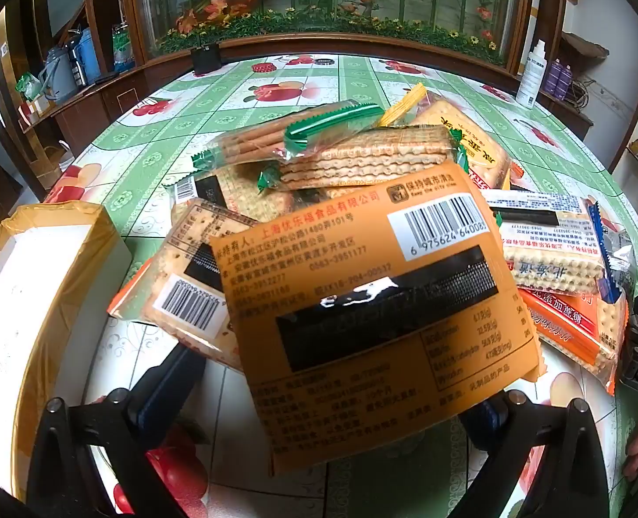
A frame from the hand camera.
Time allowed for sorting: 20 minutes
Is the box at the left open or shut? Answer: Open
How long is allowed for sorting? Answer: 20 minutes
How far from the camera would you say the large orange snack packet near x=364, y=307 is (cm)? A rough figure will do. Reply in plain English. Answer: From the viewpoint of this photo, the large orange snack packet near x=364, y=307 is 7 cm away.
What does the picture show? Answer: A gripper faces a pile of packaged snacks on a table with a green-and-white fruit-print covering, with an orange packet in front.
